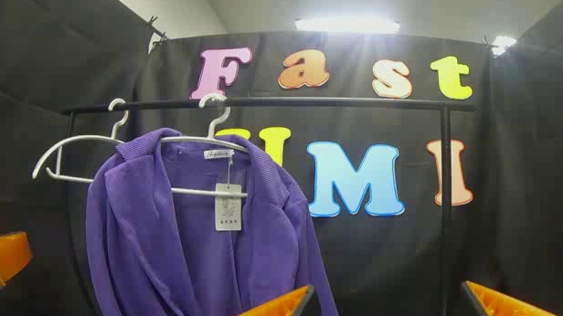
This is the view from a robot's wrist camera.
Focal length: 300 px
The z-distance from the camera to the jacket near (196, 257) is 495 mm.
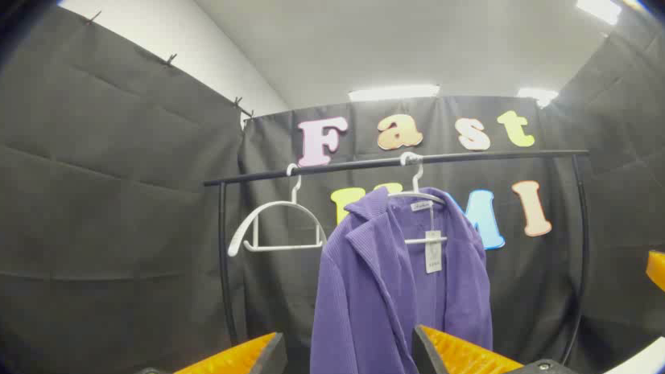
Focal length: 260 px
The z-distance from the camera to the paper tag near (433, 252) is 497 mm.
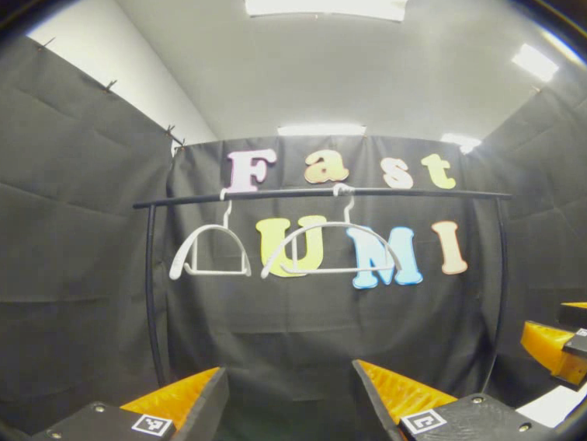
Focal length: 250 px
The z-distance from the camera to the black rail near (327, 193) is 572 mm.
